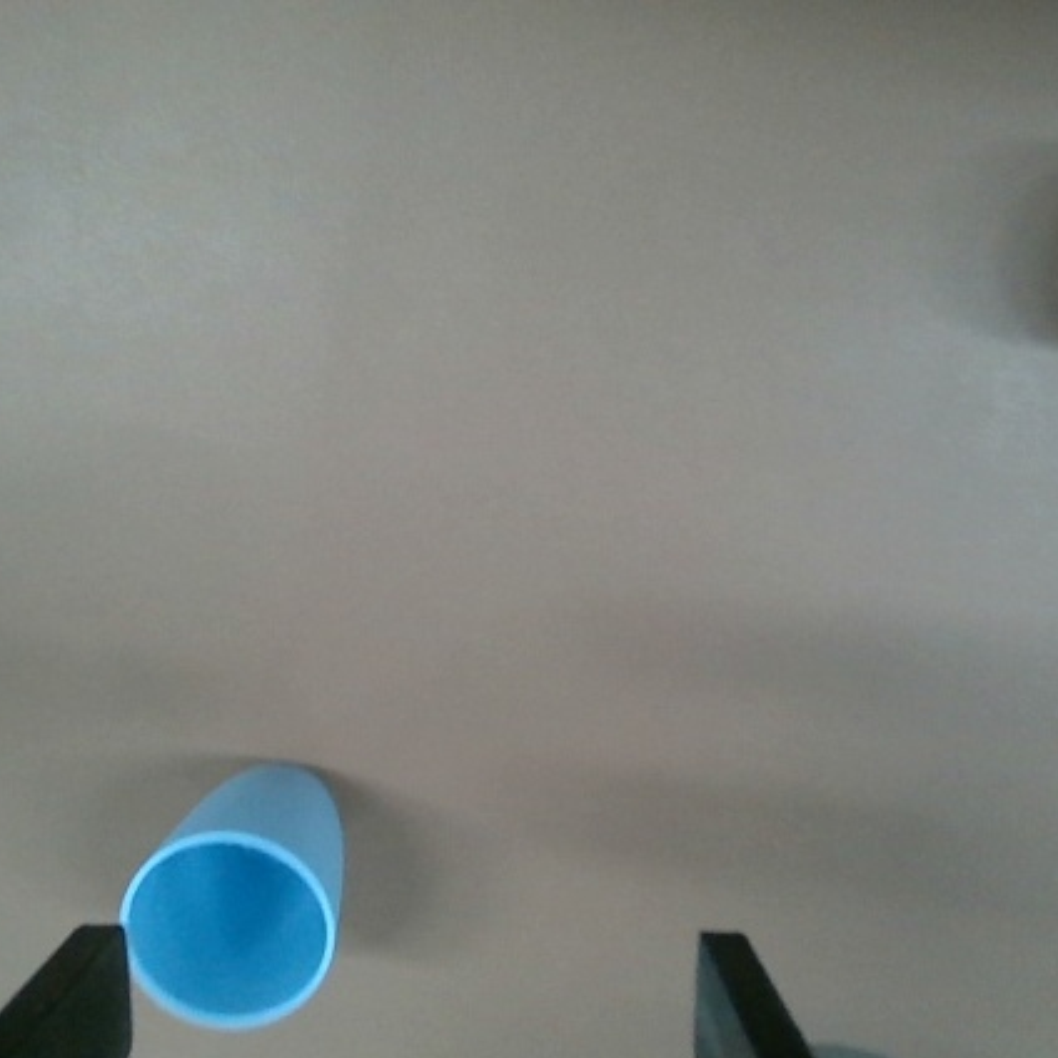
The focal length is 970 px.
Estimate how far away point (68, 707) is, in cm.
44.7
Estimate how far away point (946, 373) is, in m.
0.406
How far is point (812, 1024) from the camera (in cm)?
47.0
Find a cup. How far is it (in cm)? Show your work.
Position in the image: (233, 909)
Edge pixels: (217, 1026), (245, 773)
Span in the image = sqrt((245 - 217)**2 + (1026 - 773)**2) = 255 px
True span ~ 10.1 cm
Distance from the camera = focal length * true span / span in the image = 970 * 10.1 / 255 = 38.4 cm
